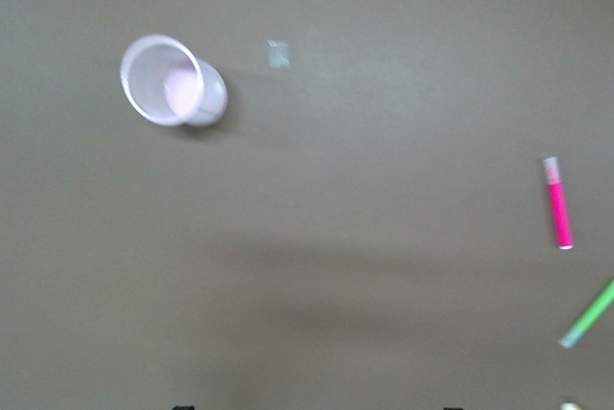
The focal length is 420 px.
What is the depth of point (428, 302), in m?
0.623
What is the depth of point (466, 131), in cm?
56.2
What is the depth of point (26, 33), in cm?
54.4
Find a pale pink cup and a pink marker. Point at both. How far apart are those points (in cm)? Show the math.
Pale pink cup: at (171, 80), depth: about 54.7 cm
Pink marker: at (558, 202), depth: about 57.7 cm
Offset in the image plane: about 54.8 cm
Depth offset = 57.7 - 54.7 = 3.0 cm
Total distance = sqrt(offset in the image plane^2 + depth offset^2) = sqrt(54.8^2 + 3.0^2) = 54.9 cm
